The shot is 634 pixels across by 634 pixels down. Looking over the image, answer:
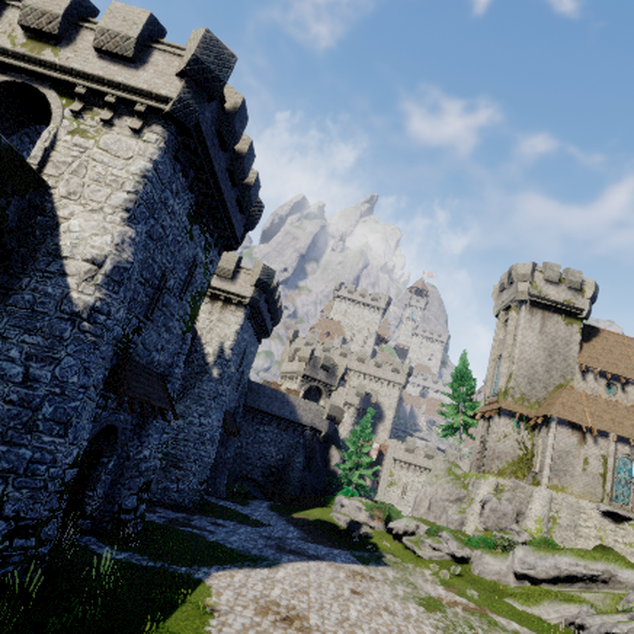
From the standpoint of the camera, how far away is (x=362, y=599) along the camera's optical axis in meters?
18.3

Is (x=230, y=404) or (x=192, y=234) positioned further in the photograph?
(x=230, y=404)

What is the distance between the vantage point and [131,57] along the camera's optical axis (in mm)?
15495

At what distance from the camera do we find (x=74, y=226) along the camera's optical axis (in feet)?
46.8

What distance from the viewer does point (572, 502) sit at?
34.7 meters

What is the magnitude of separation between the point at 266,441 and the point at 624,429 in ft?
109

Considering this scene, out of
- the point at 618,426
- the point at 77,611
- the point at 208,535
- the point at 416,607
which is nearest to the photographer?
the point at 77,611

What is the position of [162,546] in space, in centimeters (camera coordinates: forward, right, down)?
(1965, -620, 932)

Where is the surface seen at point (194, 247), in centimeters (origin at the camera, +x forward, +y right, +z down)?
(2062, -522, -300)

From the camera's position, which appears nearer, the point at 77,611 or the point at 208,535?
the point at 77,611

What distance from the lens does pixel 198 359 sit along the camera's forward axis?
33.6 m

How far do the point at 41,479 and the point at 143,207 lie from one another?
8278mm

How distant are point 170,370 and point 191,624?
11.9 m

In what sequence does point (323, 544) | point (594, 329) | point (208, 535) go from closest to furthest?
point (208, 535), point (323, 544), point (594, 329)

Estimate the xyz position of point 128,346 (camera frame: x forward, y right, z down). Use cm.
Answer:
(1737, -669, 107)

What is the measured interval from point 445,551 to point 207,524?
14898 millimetres

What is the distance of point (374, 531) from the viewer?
35239mm

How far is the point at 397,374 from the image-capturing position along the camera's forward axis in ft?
251

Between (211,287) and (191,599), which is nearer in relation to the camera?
(191,599)

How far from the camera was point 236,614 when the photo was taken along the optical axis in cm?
1338

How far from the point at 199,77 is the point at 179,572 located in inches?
658

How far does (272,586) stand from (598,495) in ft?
99.8

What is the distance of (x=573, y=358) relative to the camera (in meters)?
41.4
